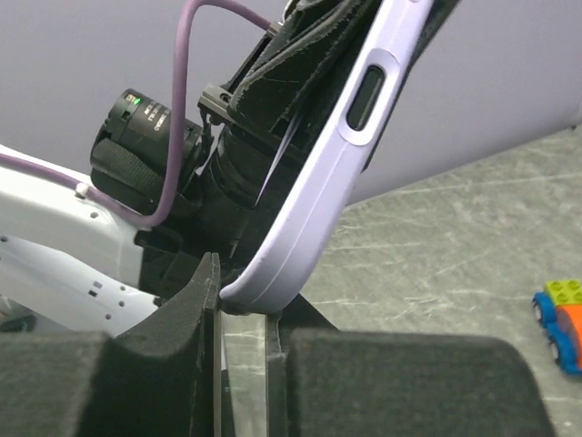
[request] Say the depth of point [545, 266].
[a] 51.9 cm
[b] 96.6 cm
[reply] a
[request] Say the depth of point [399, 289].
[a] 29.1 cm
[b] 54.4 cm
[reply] b
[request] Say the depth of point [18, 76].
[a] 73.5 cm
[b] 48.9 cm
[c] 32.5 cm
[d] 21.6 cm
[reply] b
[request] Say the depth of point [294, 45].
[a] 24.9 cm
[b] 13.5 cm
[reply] b
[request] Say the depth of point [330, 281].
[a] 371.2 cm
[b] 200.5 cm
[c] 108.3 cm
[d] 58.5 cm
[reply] d
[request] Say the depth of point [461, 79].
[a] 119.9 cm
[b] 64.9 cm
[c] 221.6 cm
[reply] b
